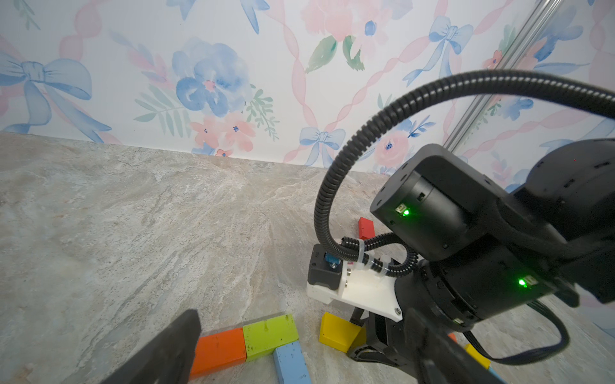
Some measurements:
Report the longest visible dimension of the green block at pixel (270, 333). 5.7 centimeters
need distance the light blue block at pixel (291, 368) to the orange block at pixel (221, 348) 7.3 centimeters
